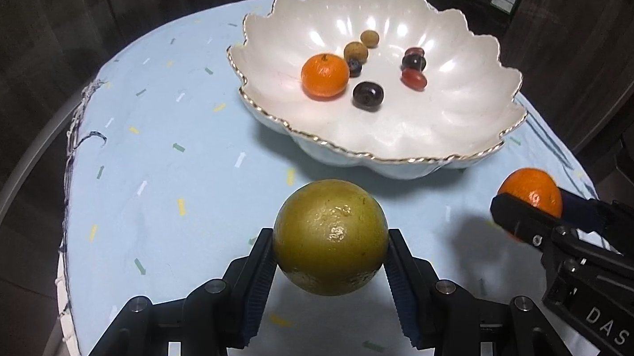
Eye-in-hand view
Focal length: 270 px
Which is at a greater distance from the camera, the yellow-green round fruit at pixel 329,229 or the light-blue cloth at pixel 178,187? The light-blue cloth.
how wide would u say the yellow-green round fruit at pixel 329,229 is About 4.4 cm.
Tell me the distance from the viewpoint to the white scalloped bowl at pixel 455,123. About 25.4 cm.
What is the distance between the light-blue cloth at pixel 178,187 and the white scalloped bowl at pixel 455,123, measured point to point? About 27.0 cm.
